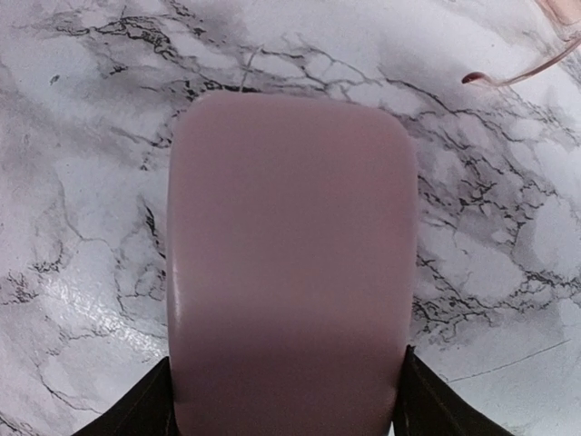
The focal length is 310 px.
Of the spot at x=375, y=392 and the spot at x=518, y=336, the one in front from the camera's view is the spot at x=375, y=392.
